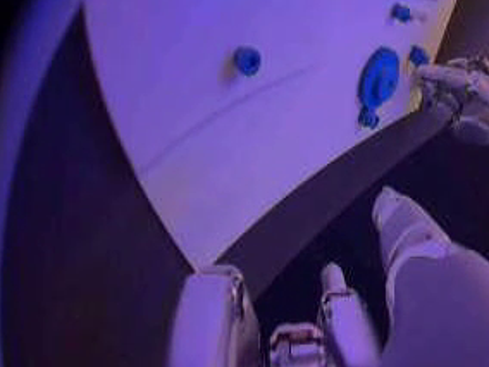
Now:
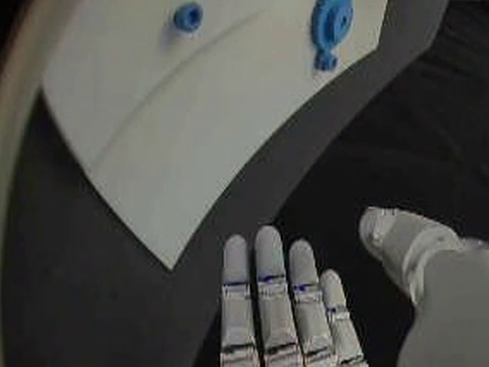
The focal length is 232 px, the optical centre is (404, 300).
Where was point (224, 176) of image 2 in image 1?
[266, 204]
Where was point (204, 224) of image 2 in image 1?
[241, 242]
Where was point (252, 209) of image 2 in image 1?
[285, 237]
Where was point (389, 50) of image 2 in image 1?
[430, 114]
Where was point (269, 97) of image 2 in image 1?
[315, 141]
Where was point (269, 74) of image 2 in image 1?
[318, 121]
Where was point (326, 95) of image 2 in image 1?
[366, 146]
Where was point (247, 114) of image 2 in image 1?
[294, 153]
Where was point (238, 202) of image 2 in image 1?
[274, 229]
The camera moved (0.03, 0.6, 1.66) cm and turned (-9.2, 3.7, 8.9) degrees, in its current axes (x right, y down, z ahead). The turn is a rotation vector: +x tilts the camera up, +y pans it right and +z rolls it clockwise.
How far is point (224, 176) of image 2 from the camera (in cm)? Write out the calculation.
In image 1: (266, 204)
Lens distortion: too large to triangulate
Depth by eye ≈ 16.7 cm
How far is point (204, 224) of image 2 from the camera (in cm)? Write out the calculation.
In image 1: (241, 242)
Lens distortion: too large to triangulate
Depth by eye ≈ 17.0 cm
